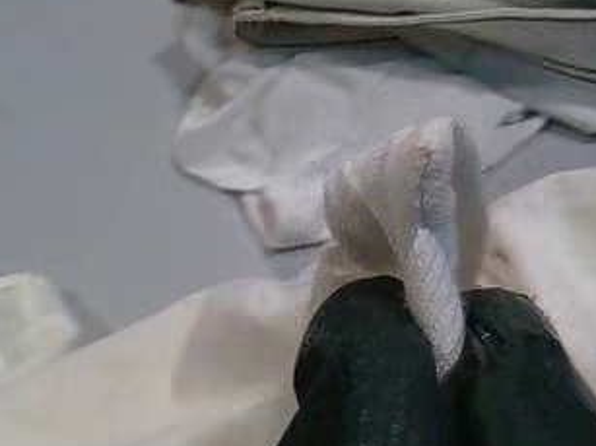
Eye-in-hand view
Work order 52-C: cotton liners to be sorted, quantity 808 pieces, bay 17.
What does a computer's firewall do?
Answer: Filters network traffic
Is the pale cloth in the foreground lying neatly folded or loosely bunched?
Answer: It is loosely bunched, with part of it pinched up.
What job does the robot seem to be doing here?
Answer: Handling pieces of cloth
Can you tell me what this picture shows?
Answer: Two dark gripper fingers are close to a raised bit of white fabric, with more pale cloth lying on a grey surface behind.
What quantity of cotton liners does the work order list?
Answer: 808 pieces
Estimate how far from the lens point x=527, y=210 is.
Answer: 0.213 m
